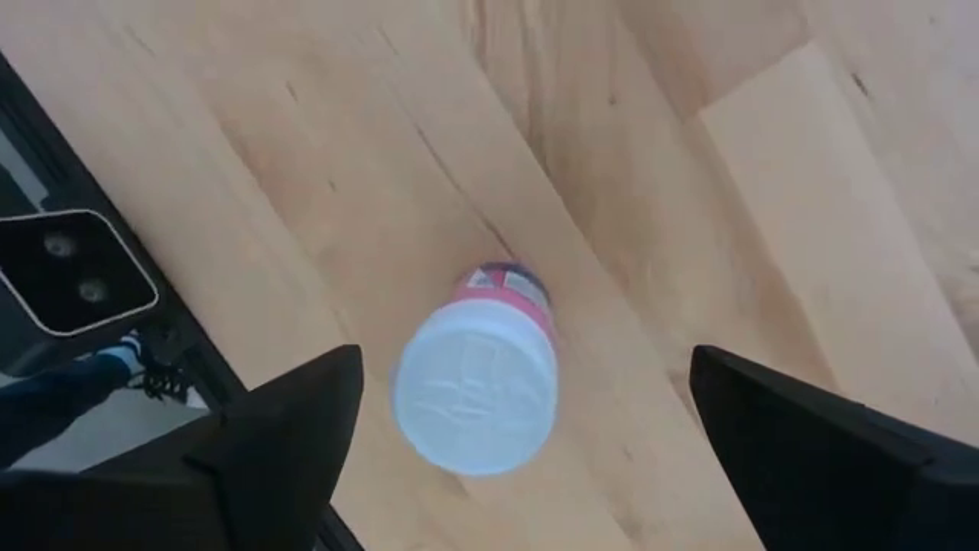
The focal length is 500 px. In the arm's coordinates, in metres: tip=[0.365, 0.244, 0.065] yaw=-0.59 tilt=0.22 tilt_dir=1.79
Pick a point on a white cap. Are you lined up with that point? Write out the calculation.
White cap: at (476, 384)
Going straight down, the gripper lands at: (532, 363)
Offset right in the image ≈ -0.012 m
Offset up in the image ≈ -0.004 m
Image right, in the arm's axes = (cos(yaw), sin(yaw)) = (cos(-0.59), sin(-0.59)) = (0.831, -0.556)
Image up, in the arm's axes = (-sin(yaw), cos(yaw)) = (0.556, 0.831)
Move = offset right * image right + offset up * image up = -0.012 * (0.831, -0.556) + (-0.004) * (0.556, 0.831) = (-0.012, 0.003) m
New position = tip + move = (0.365, 0.244) + (-0.012, 0.003) = (0.353, 0.247) m
Distance to move = sqrt((-0.012)^2 + 0.003^2) = 0.012 m
Lined up (within 0.02 m)? 0.012 < 0.02, so yes
